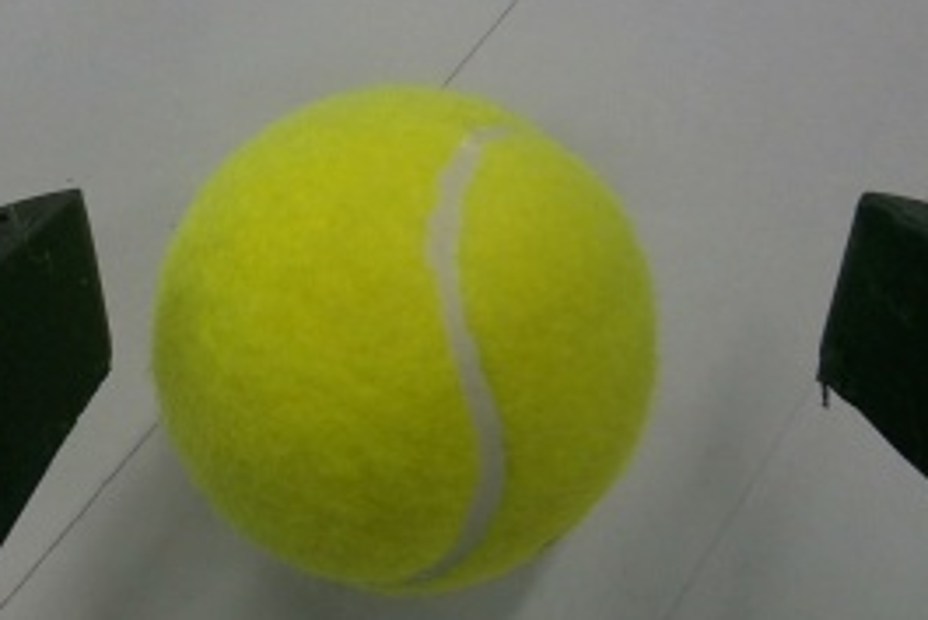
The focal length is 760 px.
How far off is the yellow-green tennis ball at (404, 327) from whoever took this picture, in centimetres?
about 7.3 cm
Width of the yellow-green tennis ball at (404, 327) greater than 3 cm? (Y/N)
Y
